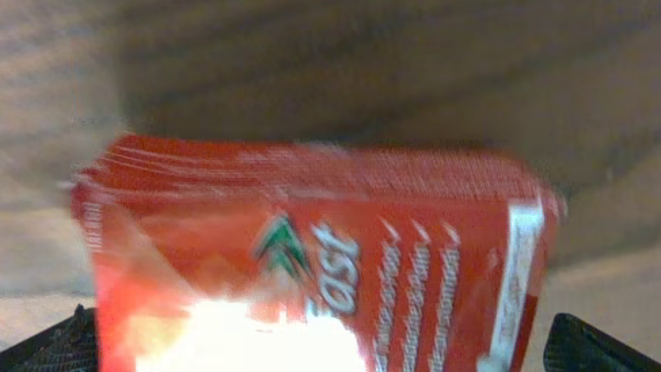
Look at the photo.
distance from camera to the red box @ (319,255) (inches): 2.9
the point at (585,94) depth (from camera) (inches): 3.9
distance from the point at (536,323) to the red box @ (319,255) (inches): 3.0
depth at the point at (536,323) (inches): 4.7
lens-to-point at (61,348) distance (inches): 3.1
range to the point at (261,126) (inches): 4.0
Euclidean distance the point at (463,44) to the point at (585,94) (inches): 1.2
